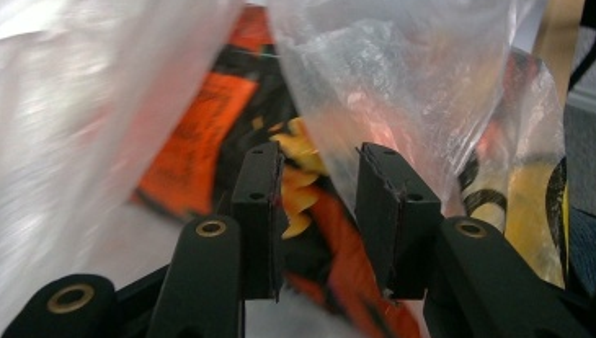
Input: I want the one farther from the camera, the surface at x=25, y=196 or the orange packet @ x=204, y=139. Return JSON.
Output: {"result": "surface at x=25, y=196"}
